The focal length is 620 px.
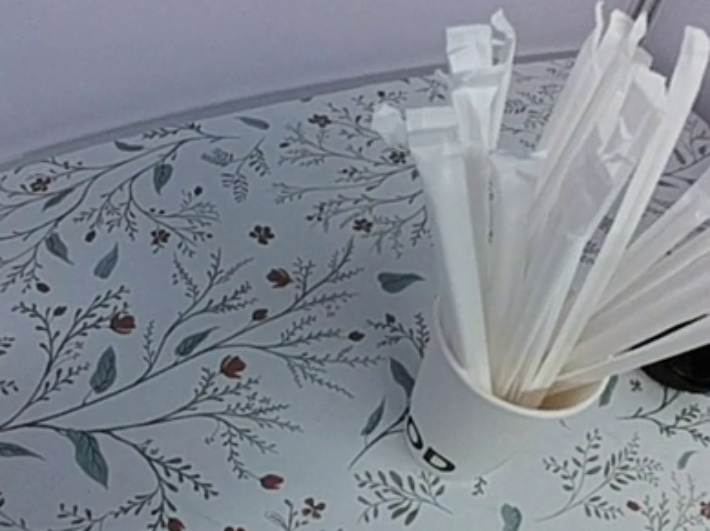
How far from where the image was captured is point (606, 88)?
0.214 m

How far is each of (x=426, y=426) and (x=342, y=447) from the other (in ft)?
0.189

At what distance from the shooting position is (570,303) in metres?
0.251

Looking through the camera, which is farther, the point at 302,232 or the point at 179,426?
the point at 302,232

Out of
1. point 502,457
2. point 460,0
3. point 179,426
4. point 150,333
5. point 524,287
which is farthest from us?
point 460,0

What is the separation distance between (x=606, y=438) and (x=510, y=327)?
203mm

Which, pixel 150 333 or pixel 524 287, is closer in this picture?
pixel 524 287

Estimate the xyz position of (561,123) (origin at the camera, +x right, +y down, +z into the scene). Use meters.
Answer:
(0.081, -0.056, 0.232)

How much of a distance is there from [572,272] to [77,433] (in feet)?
0.873

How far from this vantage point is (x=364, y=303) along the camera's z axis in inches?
15.99

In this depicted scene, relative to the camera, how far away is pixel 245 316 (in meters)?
0.382

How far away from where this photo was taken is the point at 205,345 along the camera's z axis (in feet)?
1.191

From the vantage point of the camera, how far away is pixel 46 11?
0.385 meters

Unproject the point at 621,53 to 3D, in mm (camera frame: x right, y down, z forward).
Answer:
(103, -82, 216)

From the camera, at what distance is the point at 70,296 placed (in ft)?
1.202

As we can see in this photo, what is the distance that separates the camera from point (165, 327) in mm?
366

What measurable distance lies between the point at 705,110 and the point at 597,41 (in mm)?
664

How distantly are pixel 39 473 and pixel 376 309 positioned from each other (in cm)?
23.1

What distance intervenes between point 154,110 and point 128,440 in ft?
0.987

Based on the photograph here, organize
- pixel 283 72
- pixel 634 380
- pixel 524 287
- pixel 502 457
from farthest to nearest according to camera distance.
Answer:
pixel 283 72
pixel 634 380
pixel 502 457
pixel 524 287

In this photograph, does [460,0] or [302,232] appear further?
[460,0]

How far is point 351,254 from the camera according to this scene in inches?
17.03

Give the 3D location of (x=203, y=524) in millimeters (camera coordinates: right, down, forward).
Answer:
(-78, 132, 293)
